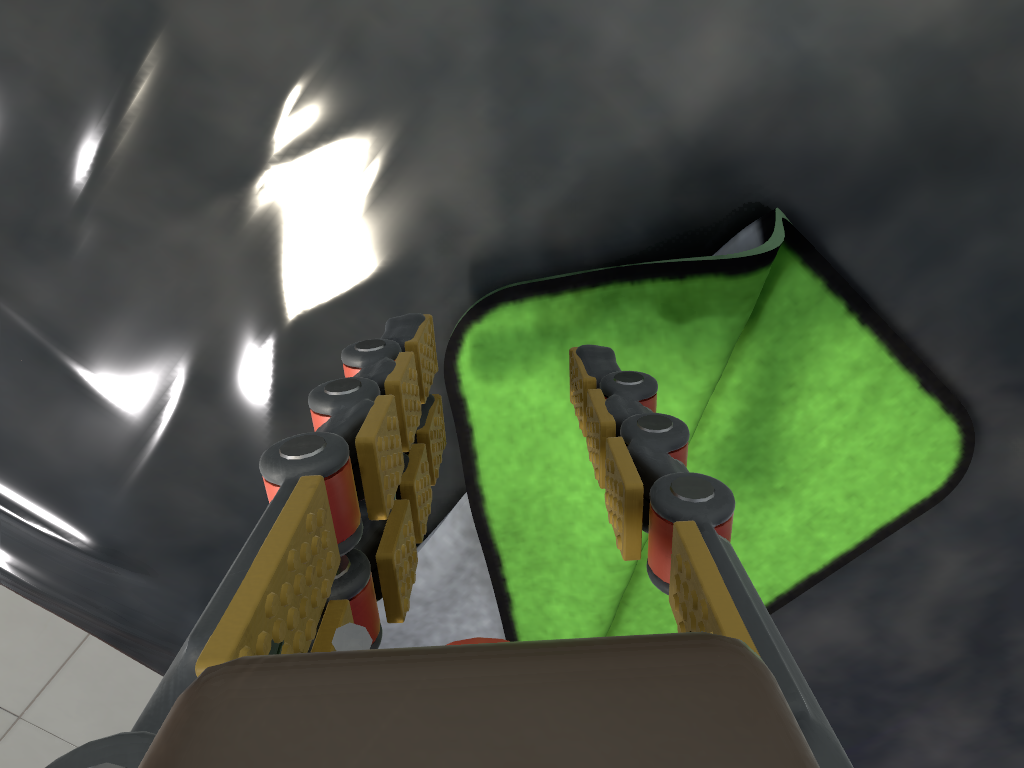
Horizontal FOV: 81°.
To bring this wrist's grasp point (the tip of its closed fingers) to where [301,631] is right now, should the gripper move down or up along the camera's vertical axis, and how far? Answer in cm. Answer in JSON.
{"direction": "down", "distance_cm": 2.8}

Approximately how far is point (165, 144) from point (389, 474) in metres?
0.17

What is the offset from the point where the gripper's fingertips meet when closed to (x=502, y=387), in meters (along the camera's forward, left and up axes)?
(0.073, 0.002, 0.005)

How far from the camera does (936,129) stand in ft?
0.67

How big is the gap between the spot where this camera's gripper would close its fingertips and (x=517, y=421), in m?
0.08

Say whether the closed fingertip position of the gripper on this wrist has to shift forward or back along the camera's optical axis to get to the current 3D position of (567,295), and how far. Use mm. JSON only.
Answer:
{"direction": "forward", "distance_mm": 57}

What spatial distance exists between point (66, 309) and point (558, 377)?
196 millimetres

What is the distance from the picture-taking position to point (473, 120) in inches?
8.14

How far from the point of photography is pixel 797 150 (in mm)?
209

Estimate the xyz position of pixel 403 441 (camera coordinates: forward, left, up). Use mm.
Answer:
(137, 25, -13)

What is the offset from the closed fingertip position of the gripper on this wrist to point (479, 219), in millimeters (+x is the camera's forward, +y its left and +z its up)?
(51, 10, 66)

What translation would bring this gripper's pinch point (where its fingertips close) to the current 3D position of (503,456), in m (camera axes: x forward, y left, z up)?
(0.078, 0.002, -0.024)

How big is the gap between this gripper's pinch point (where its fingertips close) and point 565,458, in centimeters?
8.1

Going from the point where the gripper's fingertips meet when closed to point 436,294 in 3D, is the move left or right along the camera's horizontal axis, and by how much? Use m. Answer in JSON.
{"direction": "left", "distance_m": 0.027}

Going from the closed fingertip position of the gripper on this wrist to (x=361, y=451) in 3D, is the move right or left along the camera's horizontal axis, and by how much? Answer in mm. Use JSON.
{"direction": "left", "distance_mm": 25}

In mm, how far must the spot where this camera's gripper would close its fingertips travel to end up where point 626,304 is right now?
78

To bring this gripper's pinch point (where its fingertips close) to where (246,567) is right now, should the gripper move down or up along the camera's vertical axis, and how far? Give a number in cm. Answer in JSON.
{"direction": "down", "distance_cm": 1.7}

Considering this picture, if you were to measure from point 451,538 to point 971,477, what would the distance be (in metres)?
0.23

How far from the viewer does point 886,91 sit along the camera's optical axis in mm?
201

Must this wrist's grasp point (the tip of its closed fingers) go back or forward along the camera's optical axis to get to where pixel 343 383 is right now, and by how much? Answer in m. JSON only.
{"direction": "back", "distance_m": 0.040}
